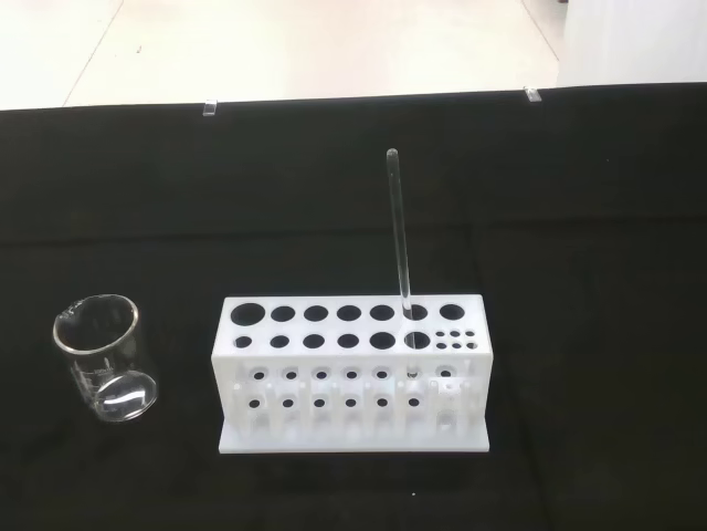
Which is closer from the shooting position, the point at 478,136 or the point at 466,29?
the point at 478,136

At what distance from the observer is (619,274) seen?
73.4cm

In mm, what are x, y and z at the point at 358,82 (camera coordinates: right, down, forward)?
(6, -686, 2523)

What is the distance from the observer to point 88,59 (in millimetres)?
2715

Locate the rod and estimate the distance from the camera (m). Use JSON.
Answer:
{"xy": [398, 237], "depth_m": 0.524}

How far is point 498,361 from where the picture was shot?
0.65 metres

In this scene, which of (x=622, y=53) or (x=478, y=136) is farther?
(x=622, y=53)

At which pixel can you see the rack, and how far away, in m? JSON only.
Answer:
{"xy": [351, 377], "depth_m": 0.558}

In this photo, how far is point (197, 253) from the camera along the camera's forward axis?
0.78 meters

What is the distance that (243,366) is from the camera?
553 millimetres

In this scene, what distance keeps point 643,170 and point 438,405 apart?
0.50 meters

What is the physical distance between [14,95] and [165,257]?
6.910 ft

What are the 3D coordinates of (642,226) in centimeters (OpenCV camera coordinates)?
(33.4, -4.7, 79.6)

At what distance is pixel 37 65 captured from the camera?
8.781 feet

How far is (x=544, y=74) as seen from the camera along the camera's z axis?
2540mm

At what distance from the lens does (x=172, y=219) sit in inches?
32.48

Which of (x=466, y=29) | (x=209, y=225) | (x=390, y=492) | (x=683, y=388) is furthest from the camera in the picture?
(x=466, y=29)

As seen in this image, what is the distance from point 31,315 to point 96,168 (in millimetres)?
277

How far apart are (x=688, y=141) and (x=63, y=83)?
90.76 inches

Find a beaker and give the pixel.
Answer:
(105, 356)
